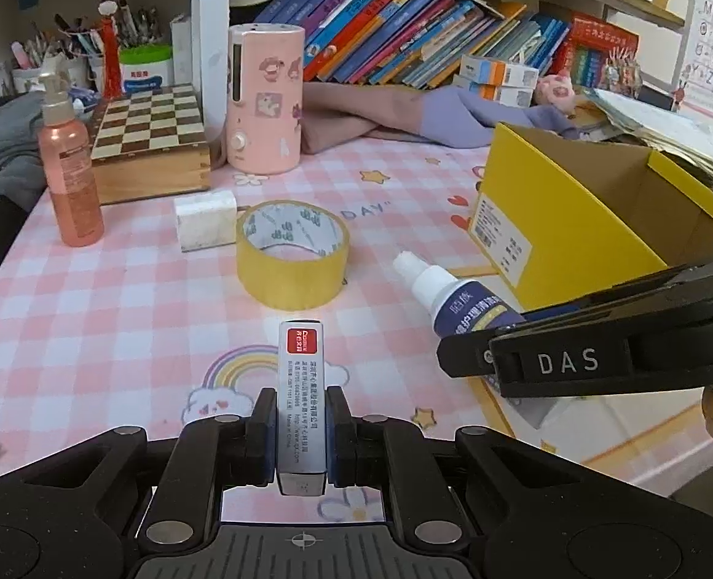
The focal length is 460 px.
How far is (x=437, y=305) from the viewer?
219 millimetres

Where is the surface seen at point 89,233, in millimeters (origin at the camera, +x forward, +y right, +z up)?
(359, -237, 51)

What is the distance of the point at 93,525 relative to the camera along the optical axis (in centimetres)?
5.4

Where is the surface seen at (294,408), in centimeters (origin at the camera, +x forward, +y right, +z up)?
(13.2, -1.8, -3.5)

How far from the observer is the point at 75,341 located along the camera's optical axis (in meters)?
0.279

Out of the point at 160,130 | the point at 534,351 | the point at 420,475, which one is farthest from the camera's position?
the point at 160,130

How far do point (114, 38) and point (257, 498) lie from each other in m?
0.599

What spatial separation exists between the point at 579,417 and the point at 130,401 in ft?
0.979

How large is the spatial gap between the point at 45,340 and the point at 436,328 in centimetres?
26.6

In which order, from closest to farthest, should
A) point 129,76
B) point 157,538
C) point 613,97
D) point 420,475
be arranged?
point 157,538, point 420,475, point 129,76, point 613,97

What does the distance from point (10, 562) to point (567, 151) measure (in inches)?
19.37

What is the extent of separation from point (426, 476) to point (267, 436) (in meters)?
0.045

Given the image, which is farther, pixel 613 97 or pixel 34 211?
pixel 613 97

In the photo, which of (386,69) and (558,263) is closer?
(558,263)

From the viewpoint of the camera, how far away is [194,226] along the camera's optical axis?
14.13 inches

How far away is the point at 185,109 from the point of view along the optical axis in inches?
20.48

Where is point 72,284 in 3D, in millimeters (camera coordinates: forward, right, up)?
(323, -230, 4)

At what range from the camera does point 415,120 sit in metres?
0.617

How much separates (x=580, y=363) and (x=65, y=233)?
403 mm

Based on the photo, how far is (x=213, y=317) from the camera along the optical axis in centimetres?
32.0

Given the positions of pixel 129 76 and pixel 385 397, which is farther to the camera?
pixel 129 76

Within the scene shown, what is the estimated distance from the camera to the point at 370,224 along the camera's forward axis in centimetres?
44.6

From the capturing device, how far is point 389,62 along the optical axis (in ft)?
2.338
